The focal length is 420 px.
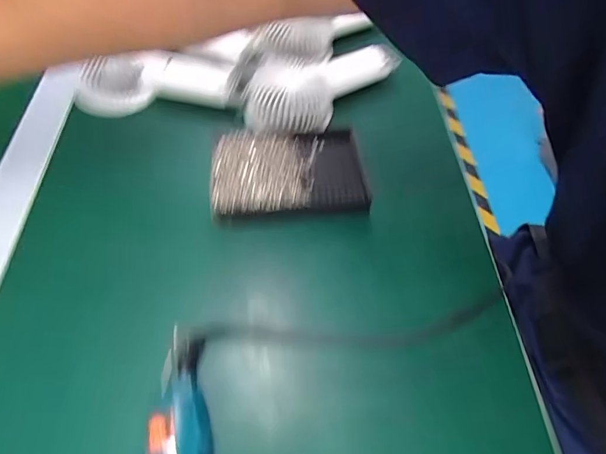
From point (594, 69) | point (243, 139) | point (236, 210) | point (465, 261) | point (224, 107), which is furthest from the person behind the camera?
point (465, 261)

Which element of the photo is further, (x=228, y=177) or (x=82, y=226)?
(x=82, y=226)

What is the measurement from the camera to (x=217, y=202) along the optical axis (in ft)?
1.142

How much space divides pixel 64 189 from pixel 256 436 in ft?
1.153

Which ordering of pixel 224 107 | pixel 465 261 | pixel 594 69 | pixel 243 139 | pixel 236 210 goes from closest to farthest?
pixel 594 69, pixel 236 210, pixel 243 139, pixel 224 107, pixel 465 261

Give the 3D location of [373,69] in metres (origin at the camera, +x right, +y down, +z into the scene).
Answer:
(0.078, -0.175, 0.460)

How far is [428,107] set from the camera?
0.464 m

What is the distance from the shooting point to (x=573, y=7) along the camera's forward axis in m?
0.208

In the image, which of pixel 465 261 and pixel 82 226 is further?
pixel 465 261

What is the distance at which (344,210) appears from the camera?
1.211ft

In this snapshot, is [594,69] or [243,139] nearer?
[594,69]

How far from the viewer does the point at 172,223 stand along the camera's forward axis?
17.91 inches

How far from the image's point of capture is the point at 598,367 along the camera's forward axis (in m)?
0.315

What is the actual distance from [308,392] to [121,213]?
1.004ft

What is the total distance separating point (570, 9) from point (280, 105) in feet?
0.848

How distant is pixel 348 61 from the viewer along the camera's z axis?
1.494 ft

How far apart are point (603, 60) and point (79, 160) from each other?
0.413 m

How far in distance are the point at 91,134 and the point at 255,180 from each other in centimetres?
17.0

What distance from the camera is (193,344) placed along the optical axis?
11.13 inches

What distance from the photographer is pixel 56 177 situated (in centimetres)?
39.5

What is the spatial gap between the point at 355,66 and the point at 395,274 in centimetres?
23.7

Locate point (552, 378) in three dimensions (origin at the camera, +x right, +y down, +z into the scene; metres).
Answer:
(0.205, 0.124, 0.345)

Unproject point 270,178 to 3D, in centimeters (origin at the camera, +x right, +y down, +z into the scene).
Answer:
(-2.8, -4.2, 36.5)
